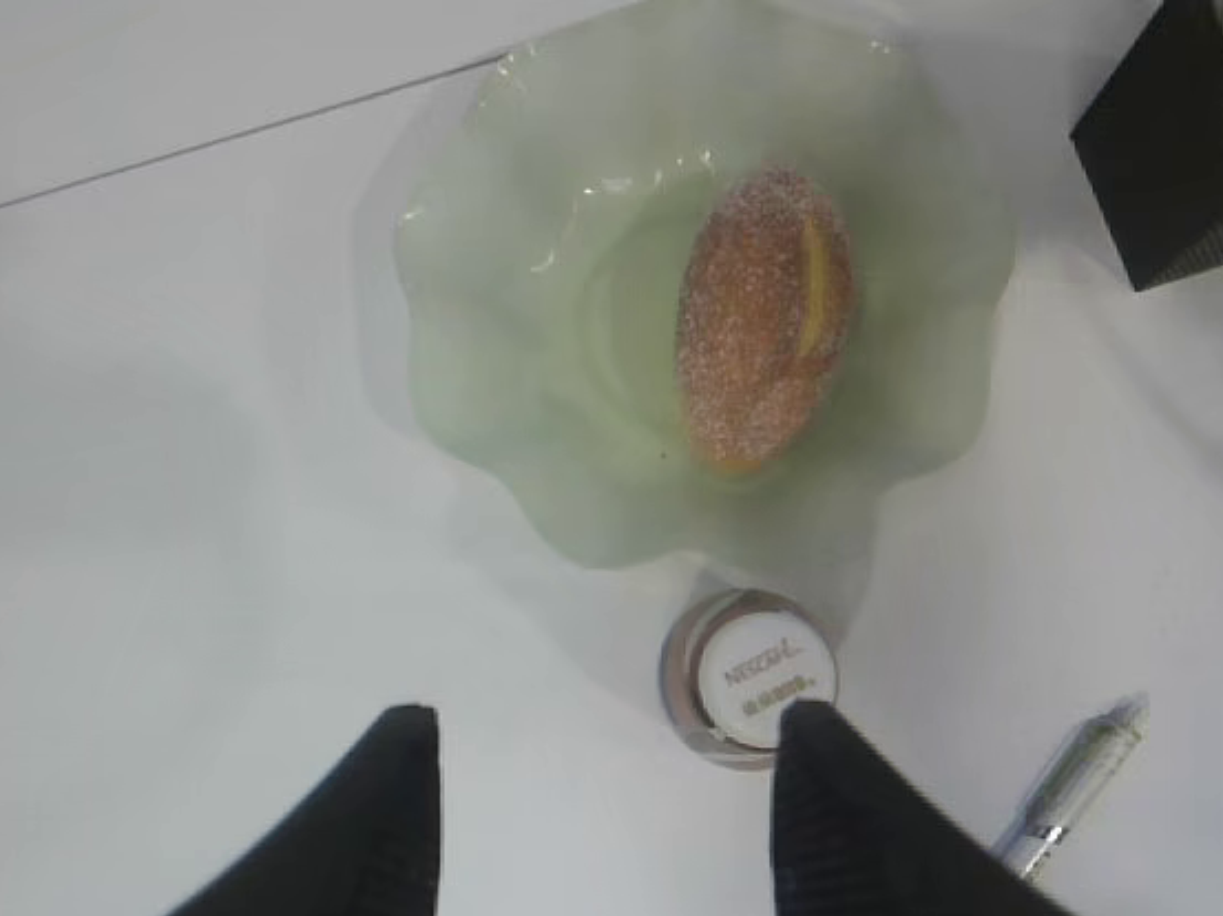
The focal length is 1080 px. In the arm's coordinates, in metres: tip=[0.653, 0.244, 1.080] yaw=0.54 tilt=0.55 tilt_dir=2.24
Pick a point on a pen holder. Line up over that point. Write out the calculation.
Pen holder: pixel (1182, 138)
Spot straight below the gripper: (657, 716)
Gap right in the picture ≈ 0.177 m
Gap up in the picture ≈ 0.194 m
Picture right, in the arm's axes = (cos(yaw), sin(yaw)) = (cos(0.54), sin(0.54)) = (0.858, 0.514)
Picture up, in the arm's axes = (-sin(yaw), cos(yaw)) = (-0.514, 0.858)
Move = gap right × picture right + gap up × picture up = 0.177 × (0.858, 0.514) + 0.194 × (-0.514, 0.858) = (0.052, 0.257) m
New position = tip + move = (0.653, 0.244) + (0.052, 0.257) = (0.705, 0.501) m
Length of the move = √(0.052² + 0.257²) = 0.262 m
Lined up already (within 0.02 m)? 0.262 ≥ 0.02, so no
